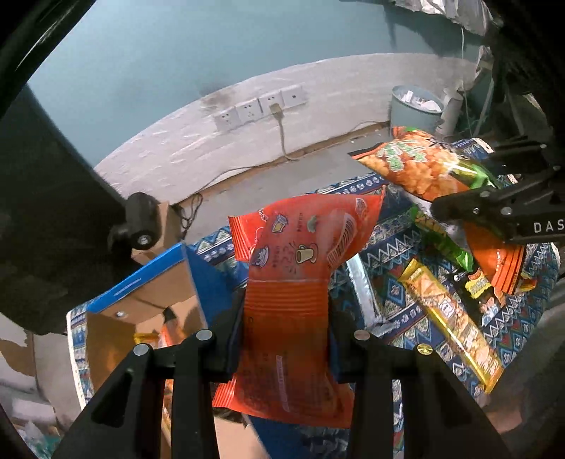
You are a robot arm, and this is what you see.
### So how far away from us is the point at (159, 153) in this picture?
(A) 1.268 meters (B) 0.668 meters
(B)

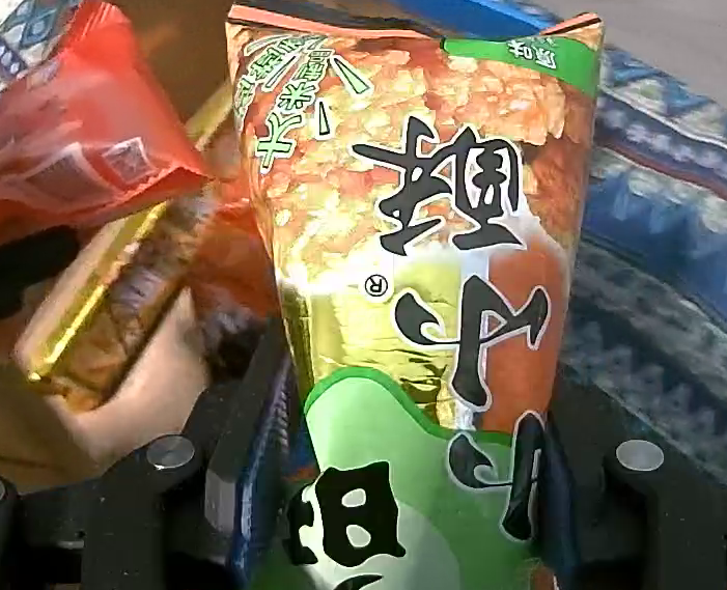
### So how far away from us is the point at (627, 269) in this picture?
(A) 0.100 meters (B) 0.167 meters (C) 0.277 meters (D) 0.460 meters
(C)

